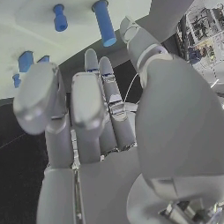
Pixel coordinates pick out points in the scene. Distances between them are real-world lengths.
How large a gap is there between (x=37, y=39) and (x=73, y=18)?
5.3 cm

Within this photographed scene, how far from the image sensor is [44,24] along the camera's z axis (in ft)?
0.371

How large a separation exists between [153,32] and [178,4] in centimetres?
13.7

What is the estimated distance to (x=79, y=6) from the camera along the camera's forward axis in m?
0.113

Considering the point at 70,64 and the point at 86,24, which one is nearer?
the point at 86,24

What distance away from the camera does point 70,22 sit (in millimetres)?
133

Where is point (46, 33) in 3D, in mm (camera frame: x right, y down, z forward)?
(-88, -73, 129)

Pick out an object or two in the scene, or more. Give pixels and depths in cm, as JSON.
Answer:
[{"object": "peg", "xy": [104, 18], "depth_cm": 11.7}]

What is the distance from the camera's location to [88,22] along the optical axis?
0.152 metres

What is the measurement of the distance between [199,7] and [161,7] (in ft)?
9.730

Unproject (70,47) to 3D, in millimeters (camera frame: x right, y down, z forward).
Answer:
(-80, -89, 200)

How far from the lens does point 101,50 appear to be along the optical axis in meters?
0.309

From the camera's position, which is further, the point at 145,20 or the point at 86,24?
the point at 145,20

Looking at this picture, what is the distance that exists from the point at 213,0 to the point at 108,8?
2.634m

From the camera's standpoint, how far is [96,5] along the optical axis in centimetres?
11.6

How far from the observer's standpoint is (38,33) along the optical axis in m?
0.121

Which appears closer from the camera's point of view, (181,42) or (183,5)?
(183,5)

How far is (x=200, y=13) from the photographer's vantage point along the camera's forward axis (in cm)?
203.9
